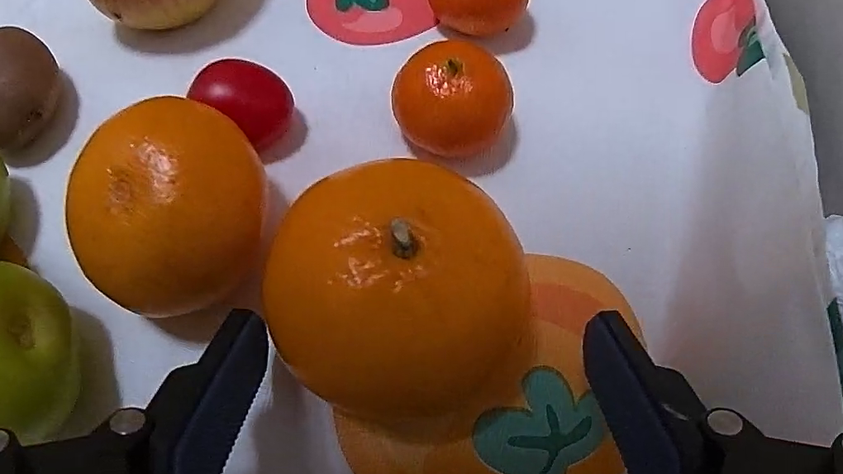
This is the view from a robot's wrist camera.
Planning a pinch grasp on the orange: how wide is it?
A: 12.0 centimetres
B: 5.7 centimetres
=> B
